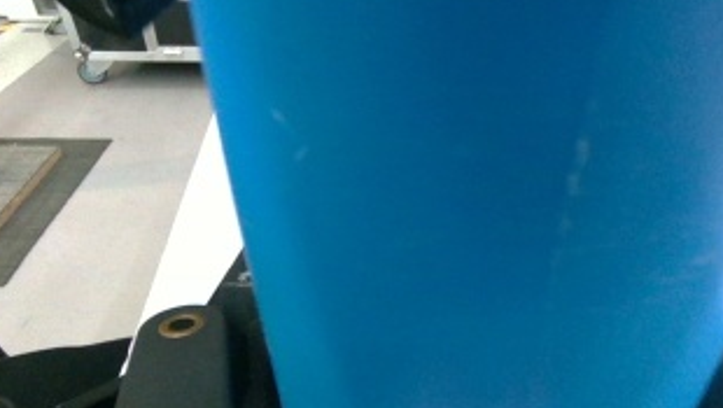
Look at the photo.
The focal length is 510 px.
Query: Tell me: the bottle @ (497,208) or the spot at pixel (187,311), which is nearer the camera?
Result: The bottle @ (497,208)
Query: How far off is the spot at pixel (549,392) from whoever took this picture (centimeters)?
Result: 5.4 cm
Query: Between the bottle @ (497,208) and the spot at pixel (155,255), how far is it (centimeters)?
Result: 129.6 cm
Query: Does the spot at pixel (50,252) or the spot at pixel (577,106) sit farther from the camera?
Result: The spot at pixel (50,252)
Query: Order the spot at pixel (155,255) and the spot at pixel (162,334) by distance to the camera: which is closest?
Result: The spot at pixel (162,334)
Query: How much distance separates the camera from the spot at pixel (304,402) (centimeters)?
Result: 6.4 cm
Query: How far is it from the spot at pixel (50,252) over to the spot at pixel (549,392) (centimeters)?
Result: 140.8 cm
